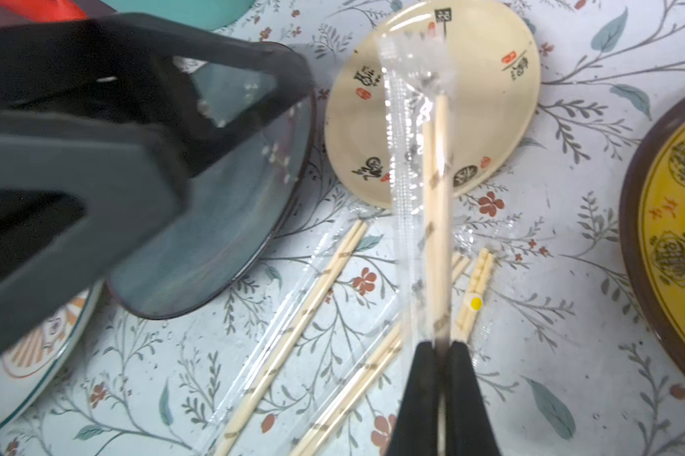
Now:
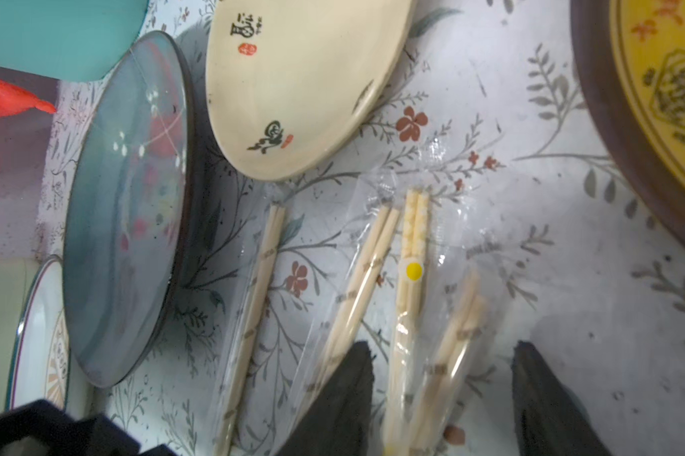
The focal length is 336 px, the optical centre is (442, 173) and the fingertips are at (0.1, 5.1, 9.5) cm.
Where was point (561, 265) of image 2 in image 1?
[576, 329]
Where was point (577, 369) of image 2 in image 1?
[574, 396]
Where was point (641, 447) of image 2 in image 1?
[603, 450]
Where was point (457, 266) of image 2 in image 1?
[504, 310]
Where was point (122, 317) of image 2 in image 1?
[186, 269]
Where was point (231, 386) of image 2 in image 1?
[279, 350]
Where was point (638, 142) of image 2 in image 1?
[641, 273]
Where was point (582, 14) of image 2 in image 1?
[628, 193]
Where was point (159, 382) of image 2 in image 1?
[182, 329]
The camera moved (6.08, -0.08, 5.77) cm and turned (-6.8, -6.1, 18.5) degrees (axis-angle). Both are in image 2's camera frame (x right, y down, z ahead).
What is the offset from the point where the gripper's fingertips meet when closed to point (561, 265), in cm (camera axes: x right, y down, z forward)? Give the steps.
In image 1: (576, 329)
Lens distortion: small
Without the rotation = (576, 329) rotated by (6.8, 6.1, -18.5) degrees = (651, 235)
Disparity in x = 651 - 561 = 90 px
Pixels from centre = 651 - 442 = 209 px
Depth = (focal length * move right - pixels from centre * move ahead) / disparity = (336 * 6.08 - 209 * 5.77) / 90 = (2042.88 - 1205.93) / 90 = 836.95 / 90 = 9.3 cm
Right of the camera = (x - centre x) * depth / focal length = (561 - 442) * 9.3 / 336 = 3.3 cm
Down from the camera = (y - centre y) * depth / focal length = (265 - 173) * 9.3 / 336 = 2.5 cm
From the fingertips = (right, down, depth) - fingertips = (3.3, 2.5, 9.3) - (0.1, 5.1, 9.5) = (3.2, -2.6, -0.2) cm
Would closing now pinch that exact spot? no
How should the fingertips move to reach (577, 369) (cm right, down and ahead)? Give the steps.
In image 1: (574, 396)
Lens distortion: small
Without the rotation = (574, 396) rotated by (6.8, 6.1, -18.5) degrees = (666, 297)
Disparity in x = 666 - 577 = 89 px
Pixels from centre = 666 - 442 = 224 px
Depth = (focal length * move right - pixels from centre * move ahead) / disparity = (336 * 6.08 - 224 * 5.77) / 89 = (2042.88 - 1292.48) / 89 = 750.4 / 89 = 8.4 cm
Right of the camera ~ 3.4 cm
Down from the camera ~ 4.6 cm
From the fingertips = (right, down, depth) - fingertips = (3.4, 4.6, 8.4) - (0.1, 5.1, 9.5) = (3.3, -0.5, -1.1) cm
Would closing now pinch that exact spot? maybe
